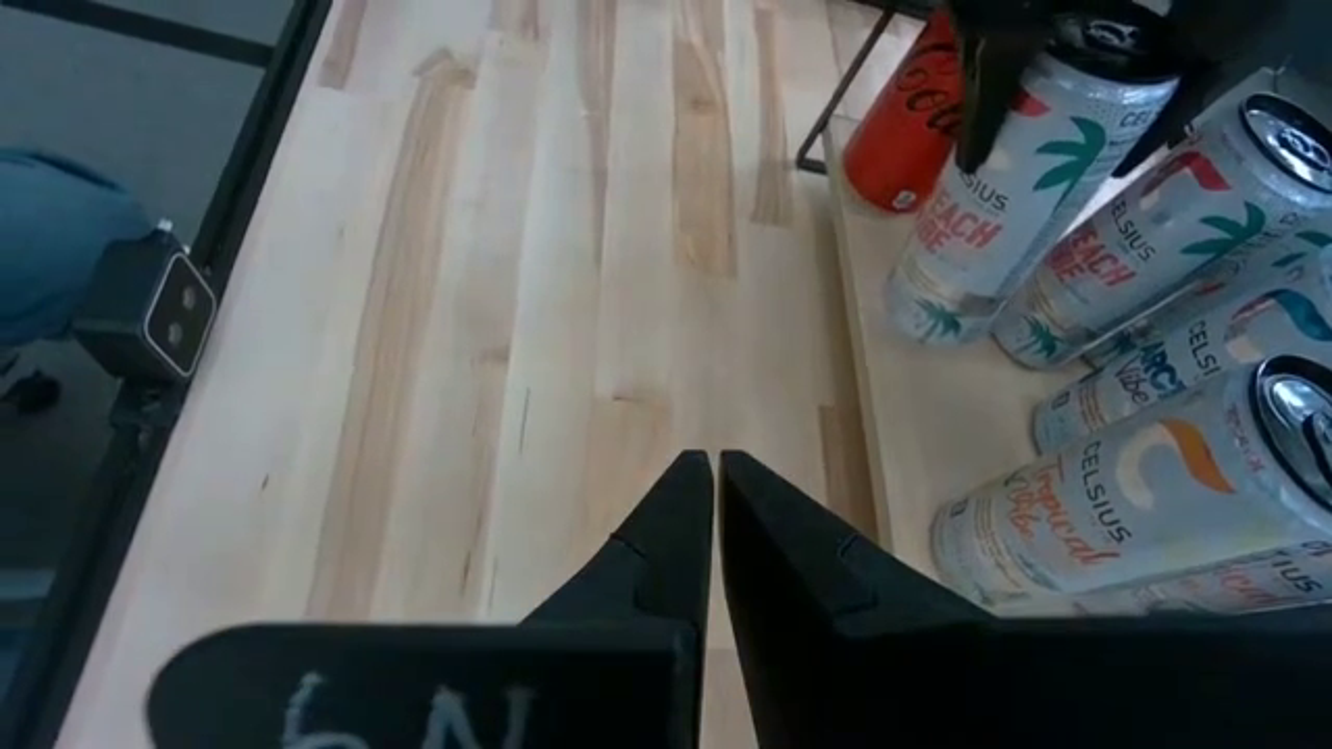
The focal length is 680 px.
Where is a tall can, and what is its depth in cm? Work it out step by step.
Pixel: (1191, 489)
Edge pixels: (1122, 421), (1158, 577)
Apparent size = sqrt((1158 - 1122)^2 + (577 - 421)^2) = 160 px
Actual size: about 5.3 cm
Distance from the camera = focal length * actual size / apparent size = 680 * 5.3 / 160 = 22.5 cm
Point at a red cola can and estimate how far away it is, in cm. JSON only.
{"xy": [900, 146], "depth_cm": 37.5}
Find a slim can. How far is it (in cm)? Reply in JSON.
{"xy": [1237, 188], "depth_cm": 27.2}
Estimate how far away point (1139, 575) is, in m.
0.23
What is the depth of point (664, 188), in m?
0.44
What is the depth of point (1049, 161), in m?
0.24
